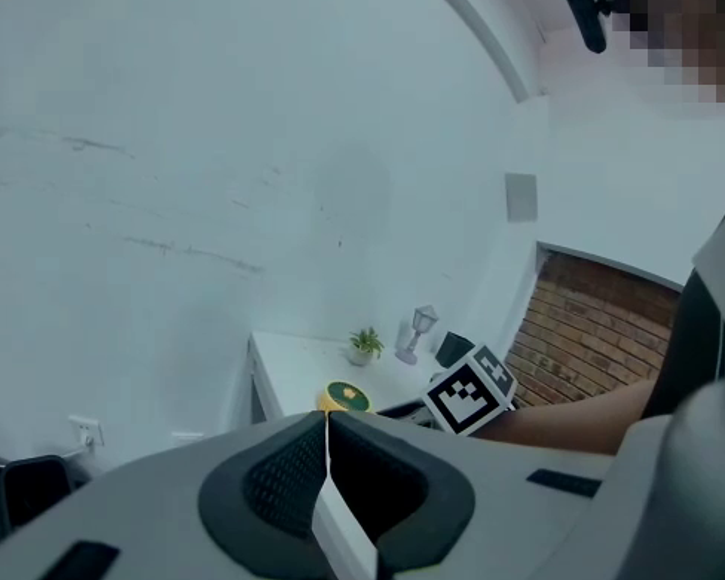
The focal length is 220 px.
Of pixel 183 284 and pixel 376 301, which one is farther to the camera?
pixel 376 301

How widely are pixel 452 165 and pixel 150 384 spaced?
1042mm

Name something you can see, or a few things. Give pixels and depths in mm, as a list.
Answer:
- wall [219, 146]: 316 mm

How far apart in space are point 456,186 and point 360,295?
1.660 ft

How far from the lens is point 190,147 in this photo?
0.287 m

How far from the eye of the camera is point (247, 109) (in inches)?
12.66

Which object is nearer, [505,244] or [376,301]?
[376,301]

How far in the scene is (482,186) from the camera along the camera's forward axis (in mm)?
815

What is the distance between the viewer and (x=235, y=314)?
1.396 feet

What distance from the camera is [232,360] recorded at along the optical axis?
443 mm

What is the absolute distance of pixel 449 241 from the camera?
77.4 centimetres

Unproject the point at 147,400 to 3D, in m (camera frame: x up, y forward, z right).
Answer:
(-0.256, 0.337, -0.486)

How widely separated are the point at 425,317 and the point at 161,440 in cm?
82.3

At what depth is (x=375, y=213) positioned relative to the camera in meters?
0.564

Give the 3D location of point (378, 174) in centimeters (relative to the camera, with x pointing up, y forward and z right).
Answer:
(28.7, 53.6, 4.5)

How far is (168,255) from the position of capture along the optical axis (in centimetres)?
31.5

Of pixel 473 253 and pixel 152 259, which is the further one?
pixel 473 253

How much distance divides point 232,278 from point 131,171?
0.277 metres
